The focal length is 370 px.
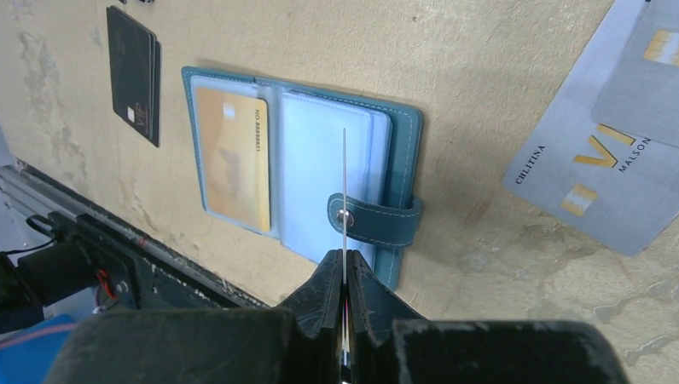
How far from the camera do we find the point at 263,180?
22.4 centimetres

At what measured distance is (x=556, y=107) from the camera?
13.2 cm

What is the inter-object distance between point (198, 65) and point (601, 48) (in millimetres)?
218

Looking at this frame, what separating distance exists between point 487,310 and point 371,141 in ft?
0.33

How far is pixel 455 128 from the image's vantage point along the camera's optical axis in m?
0.16

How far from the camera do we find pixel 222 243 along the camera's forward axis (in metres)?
0.30

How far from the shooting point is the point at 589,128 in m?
0.13

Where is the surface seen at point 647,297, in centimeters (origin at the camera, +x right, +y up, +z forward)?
(11.7, -4.0, 13.5)

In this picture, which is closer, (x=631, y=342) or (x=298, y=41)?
(x=631, y=342)

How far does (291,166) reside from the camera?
0.674 feet

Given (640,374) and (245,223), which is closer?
(640,374)

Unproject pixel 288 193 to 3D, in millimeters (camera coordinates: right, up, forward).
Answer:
(-29, -1, 215)

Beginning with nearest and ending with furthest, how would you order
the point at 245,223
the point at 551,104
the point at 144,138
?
the point at 551,104
the point at 245,223
the point at 144,138

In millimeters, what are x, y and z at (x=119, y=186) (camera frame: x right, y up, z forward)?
(-218, 5, 372)

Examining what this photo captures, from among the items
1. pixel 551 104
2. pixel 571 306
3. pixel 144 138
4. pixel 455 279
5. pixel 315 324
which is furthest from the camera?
pixel 144 138

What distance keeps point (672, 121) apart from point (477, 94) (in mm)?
63

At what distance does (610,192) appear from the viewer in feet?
0.43

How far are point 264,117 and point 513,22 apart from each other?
13.0 centimetres

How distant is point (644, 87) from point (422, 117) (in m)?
0.08

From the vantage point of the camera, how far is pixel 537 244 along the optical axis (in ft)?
0.50

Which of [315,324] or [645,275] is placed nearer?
[315,324]

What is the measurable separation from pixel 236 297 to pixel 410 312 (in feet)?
0.85

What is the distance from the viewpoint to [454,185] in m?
0.17
